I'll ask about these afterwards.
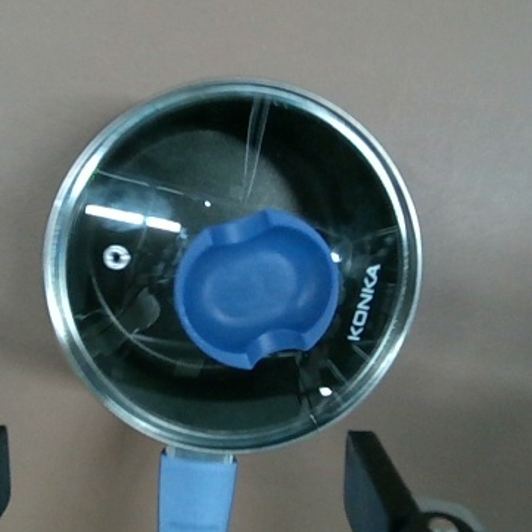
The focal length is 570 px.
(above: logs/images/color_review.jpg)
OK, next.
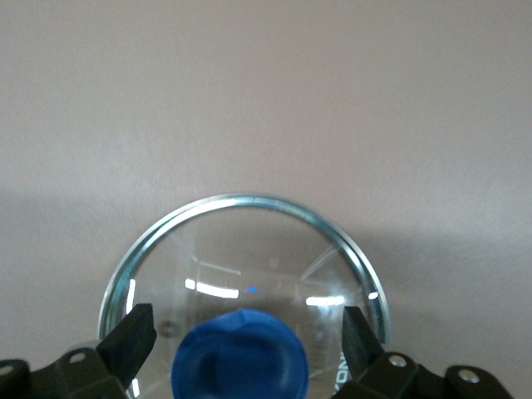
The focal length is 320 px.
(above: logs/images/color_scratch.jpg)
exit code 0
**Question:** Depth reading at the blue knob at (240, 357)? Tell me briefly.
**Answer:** Its depth is about 15 centimetres.

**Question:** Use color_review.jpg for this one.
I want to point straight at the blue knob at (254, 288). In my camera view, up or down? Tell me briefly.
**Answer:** Direction: up.

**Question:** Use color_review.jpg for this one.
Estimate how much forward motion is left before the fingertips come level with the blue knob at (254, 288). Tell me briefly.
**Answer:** Roughly 5 centimetres.

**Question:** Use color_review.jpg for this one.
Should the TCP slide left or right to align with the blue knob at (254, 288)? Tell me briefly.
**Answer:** The answer is right.

